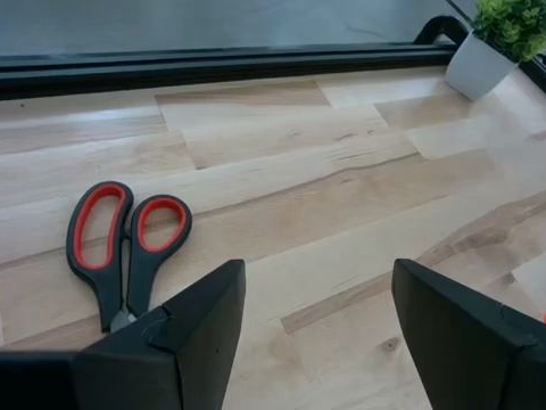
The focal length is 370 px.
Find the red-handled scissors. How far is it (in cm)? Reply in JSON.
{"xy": [101, 275], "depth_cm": 22.1}
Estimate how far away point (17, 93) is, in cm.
27.8
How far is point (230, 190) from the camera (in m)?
0.294
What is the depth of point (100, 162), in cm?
27.2
